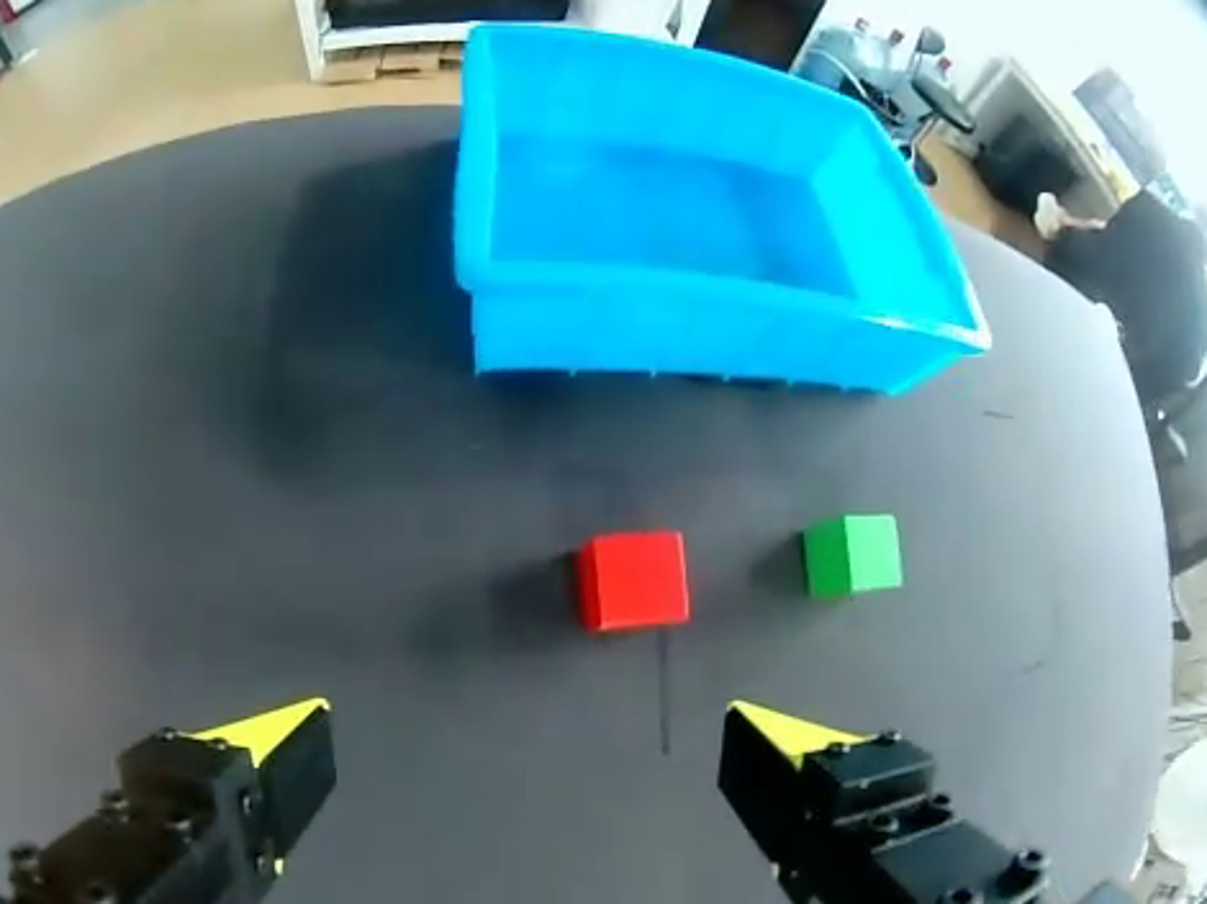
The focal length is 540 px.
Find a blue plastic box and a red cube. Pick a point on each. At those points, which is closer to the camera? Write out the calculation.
Blue plastic box: pixel (707, 353), depth: about 19.6 cm
Red cube: pixel (633, 584), depth: about 16.9 cm
Comparison: 16.9 < 19.6
Closer to the camera: red cube
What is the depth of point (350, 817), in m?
0.169
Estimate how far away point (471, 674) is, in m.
0.185
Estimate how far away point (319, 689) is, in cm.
17.9
